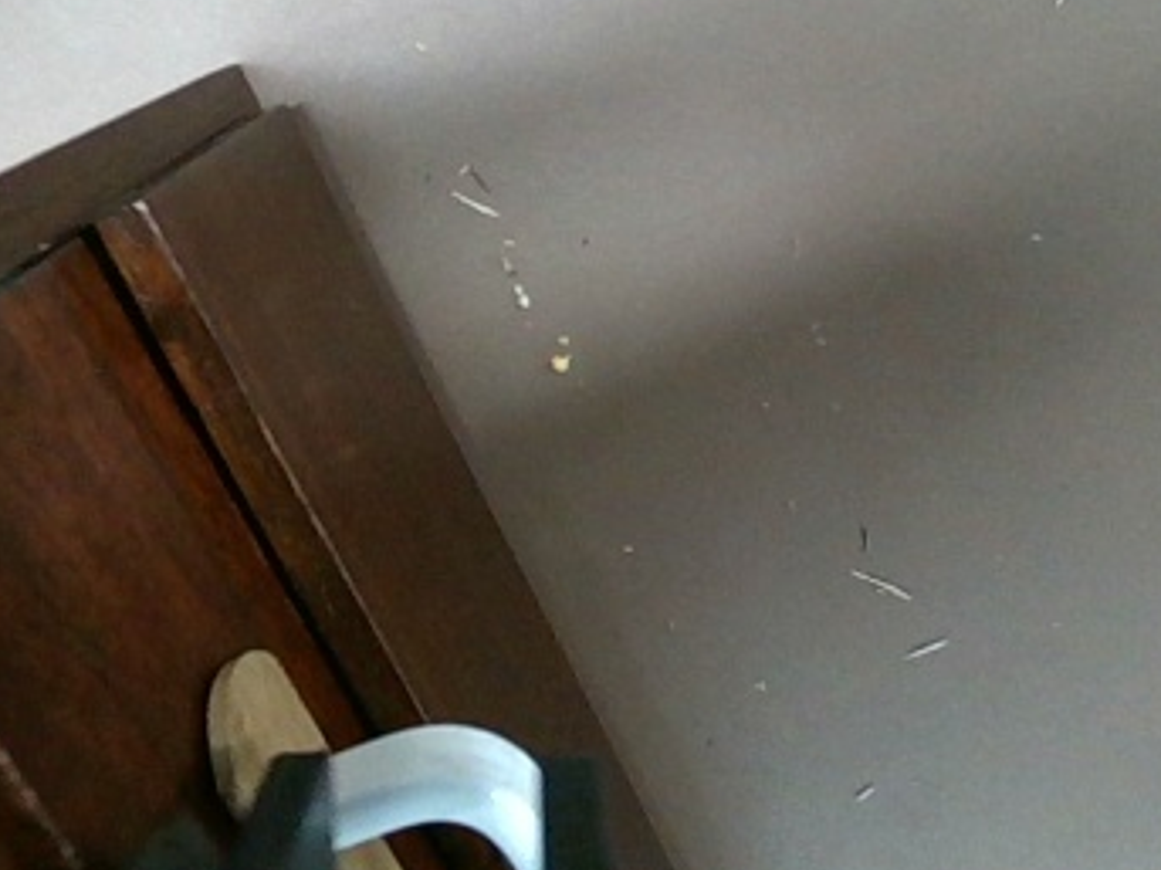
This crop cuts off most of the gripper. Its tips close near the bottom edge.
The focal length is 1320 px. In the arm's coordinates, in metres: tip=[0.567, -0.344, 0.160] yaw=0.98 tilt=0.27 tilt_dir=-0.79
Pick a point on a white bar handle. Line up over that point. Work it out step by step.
White bar handle: at (434, 790)
Going straight down, the gripper lands at: (435, 793)
Gap right in the picture ~ -0.001 m
Gap up in the picture ~ 0.001 m
Picture right, in the arm's axes = (cos(yaw), sin(yaw)) = (cos(0.98), sin(0.98)) = (0.557, 0.830)
Picture up, in the arm's axes = (-sin(yaw), cos(yaw)) = (-0.830, 0.557)
Move = gap right * picture right + gap up * picture up = -0.001 * (0.557, 0.830) + 0.001 * (-0.830, 0.557) = (-0.001, 0.000) m
Target = tip + move = (0.567, -0.344) + (-0.001, 0.000) = (0.566, -0.344) m
Length of the move = sqrt((-0.001)**2 + 0.000**2) = 0.001 m
Lined up before the move (within 0.02 m)? 0.001 < 0.02, so yes
